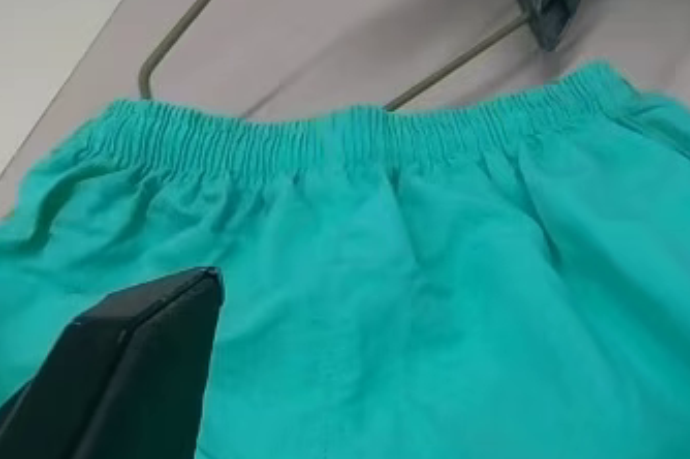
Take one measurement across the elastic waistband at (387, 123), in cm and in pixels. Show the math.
True span ≈ 23.3 cm
Endpoints: (62, 149), (637, 104)
Span in the image = √((637 - 62)² + (149 - 104)²) = 577 px
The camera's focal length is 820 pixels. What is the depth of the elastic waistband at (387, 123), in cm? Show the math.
Depth = focal length × true span / span in the image = 820 × 23.3 / 577 = 33.1 cm
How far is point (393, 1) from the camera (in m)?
0.462
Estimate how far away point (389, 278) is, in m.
0.285
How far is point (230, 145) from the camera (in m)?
0.342
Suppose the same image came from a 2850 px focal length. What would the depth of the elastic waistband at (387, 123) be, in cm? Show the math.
Depth = focal length × true span / span in the image = 2850 × 23.3 / 577 = 115.1 cm
